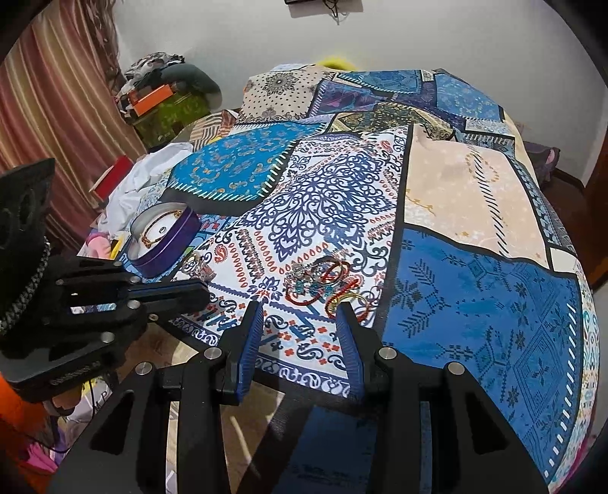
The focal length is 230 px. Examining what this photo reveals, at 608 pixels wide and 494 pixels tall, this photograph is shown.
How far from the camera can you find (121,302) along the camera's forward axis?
0.107 metres

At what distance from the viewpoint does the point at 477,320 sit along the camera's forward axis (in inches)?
4.22

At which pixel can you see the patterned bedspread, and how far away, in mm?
(474, 284), 127 mm

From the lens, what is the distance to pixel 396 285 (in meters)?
0.138

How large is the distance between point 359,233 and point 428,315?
7.6 centimetres

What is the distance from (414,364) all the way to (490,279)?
11.6 cm

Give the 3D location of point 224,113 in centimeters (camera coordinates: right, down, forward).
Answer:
(-34.3, -65.9, 94.6)

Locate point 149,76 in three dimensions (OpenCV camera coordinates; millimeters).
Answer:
(-991, -1179, 1015)

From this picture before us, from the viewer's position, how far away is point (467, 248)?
5.84 inches

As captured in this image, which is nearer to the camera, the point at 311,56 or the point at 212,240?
the point at 212,240

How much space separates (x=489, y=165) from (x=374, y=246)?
23.6cm

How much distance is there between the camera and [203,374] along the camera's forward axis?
0.216 feet

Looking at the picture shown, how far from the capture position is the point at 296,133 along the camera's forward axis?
0.402m

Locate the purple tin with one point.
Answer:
(166,239)

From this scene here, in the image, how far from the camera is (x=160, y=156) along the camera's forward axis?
33.28 inches

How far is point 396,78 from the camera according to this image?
0.553 metres

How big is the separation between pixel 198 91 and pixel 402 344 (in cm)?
193.5

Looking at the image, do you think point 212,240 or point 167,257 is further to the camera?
point 167,257

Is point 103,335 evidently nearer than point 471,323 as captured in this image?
Yes
